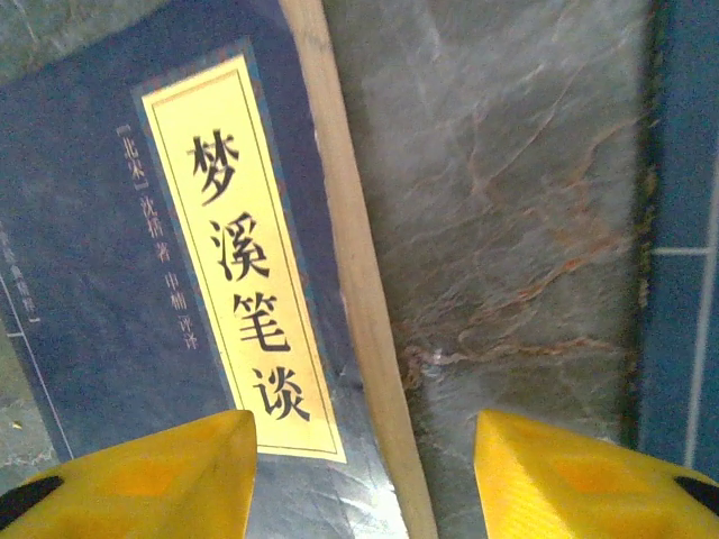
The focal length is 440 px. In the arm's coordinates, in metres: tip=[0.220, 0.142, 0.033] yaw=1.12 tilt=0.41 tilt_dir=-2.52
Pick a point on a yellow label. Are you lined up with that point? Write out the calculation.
Yellow label: pixel (206, 124)
Where the gripper would land: (375, 415)
Error right in the picture ≈ -0.037 m
Error up in the picture ≈ 0.063 m
Picture right, in the arm's axes = (cos(yaw), sin(yaw)) = (cos(1.12), sin(1.12)) = (0.436, 0.900)
Picture up, in the arm's axes = (-sin(yaw), cos(yaw)) = (-0.900, 0.436)
Move = error right × picture right + error up × picture up = -0.037 × (0.436, 0.900) + 0.063 × (-0.900, 0.436) = (-0.073, -0.006) m
New position = tip + move = (0.220, 0.142) + (-0.073, -0.006) = (0.147, 0.136) m
Distance to move = √((-0.073)² + (-0.006)²) = 0.073 m
Lined up (within 0.02 m)? 0.073 ≥ 0.02, so no
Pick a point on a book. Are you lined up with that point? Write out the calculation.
Book: pixel (173, 274)
Where the gripper would land: (375, 415)
Error right in the picture ≈ -0.053 m
Error up in the picture ≈ 0.028 m
Picture right, in the arm's axes = (cos(yaw), sin(yaw)) = (cos(1.12), sin(1.12)) = (0.436, 0.900)
Picture up, in the arm's axes = (-sin(yaw), cos(yaw)) = (-0.900, 0.436)
Move = error right × picture right + error up × picture up = -0.053 × (0.436, 0.900) + 0.028 × (-0.900, 0.436) = (-0.048, -0.035) m
New position = tip + move = (0.220, 0.142) + (-0.048, -0.035) = (0.172, 0.107) m
Distance to move = √((-0.048)² + (-0.035)²) = 0.059 m
Lined up (within 0.02 m)? 0.059 ≥ 0.02, so no
